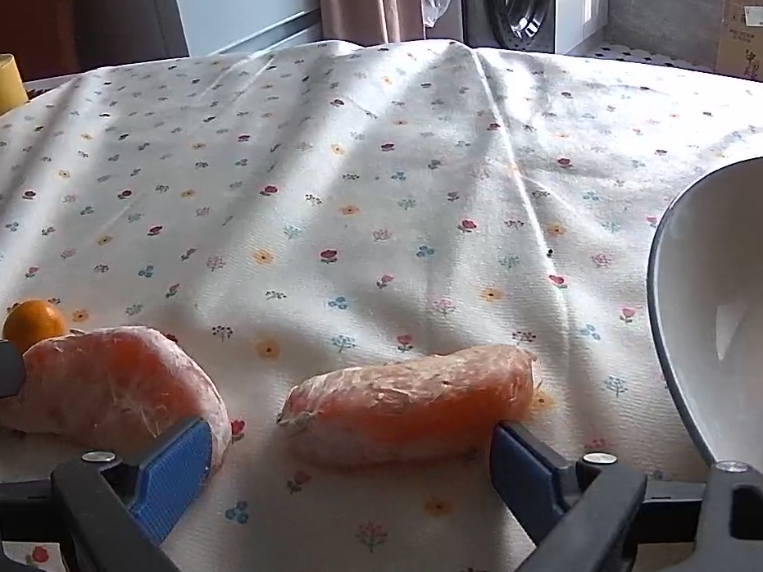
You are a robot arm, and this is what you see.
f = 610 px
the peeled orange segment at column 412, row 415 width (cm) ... 3
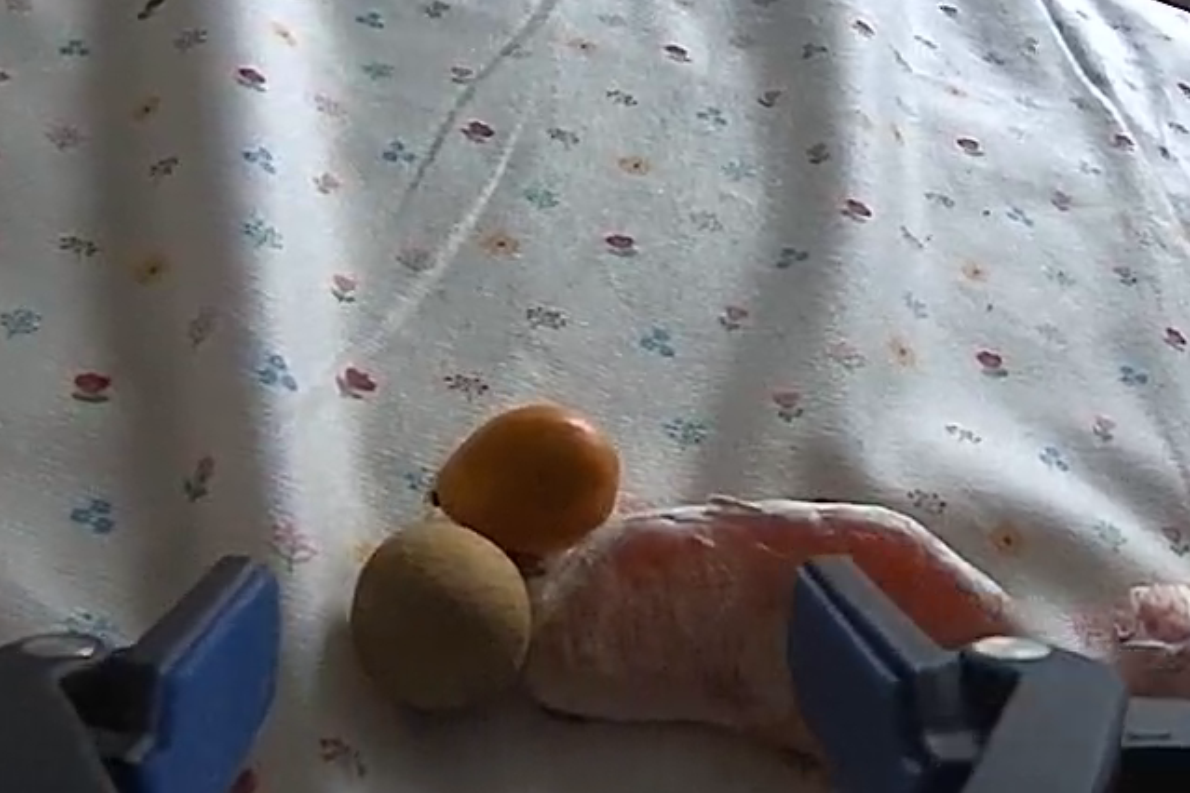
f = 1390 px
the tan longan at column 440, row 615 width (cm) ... 3
